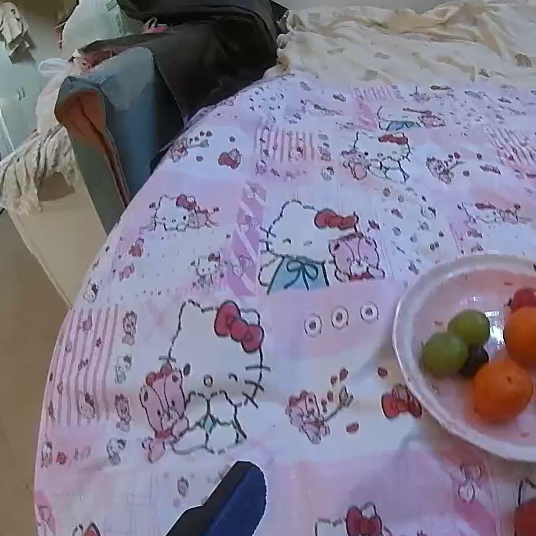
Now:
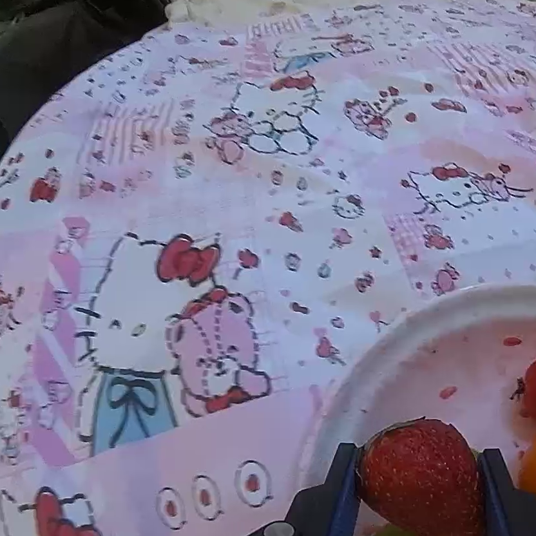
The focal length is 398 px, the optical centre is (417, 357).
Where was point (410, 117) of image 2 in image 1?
[466, 173]
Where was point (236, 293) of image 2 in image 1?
[368, 237]
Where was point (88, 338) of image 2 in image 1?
[267, 244]
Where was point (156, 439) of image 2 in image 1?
[313, 290]
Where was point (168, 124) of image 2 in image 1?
[312, 146]
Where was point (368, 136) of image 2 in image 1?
[439, 181]
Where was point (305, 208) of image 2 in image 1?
[403, 209]
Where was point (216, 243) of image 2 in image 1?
[354, 215]
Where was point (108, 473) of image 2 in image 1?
[277, 302]
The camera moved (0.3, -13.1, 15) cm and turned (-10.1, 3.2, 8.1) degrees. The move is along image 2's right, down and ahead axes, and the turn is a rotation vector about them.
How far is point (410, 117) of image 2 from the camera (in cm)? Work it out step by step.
Same point in image 1: (466, 173)
Lens distortion: too large to triangulate
Depth ≈ 26.3 cm
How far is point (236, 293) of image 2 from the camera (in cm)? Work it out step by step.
Same point in image 1: (368, 237)
Lens distortion: too large to triangulate
Depth ≈ 17.6 cm
